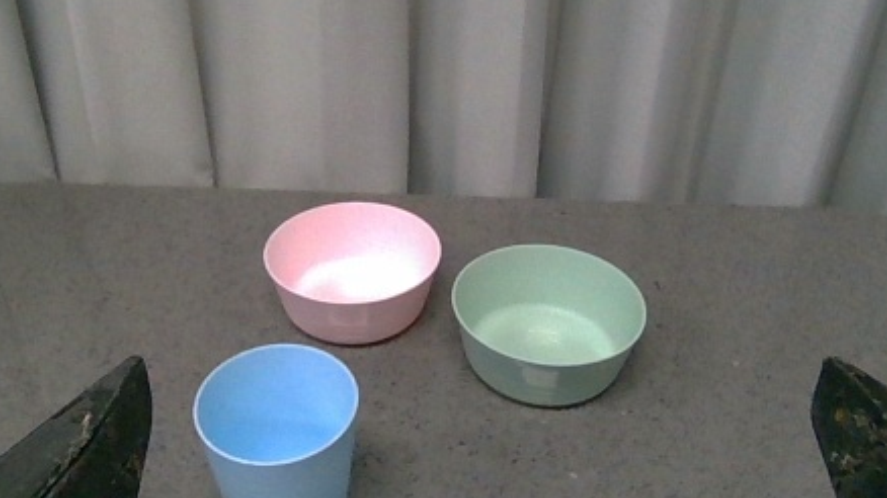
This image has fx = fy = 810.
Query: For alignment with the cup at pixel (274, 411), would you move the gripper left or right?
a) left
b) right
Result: a)
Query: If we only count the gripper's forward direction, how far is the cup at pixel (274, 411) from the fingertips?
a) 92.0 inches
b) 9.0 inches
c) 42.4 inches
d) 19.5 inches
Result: b)
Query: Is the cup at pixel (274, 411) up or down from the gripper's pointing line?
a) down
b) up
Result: a)
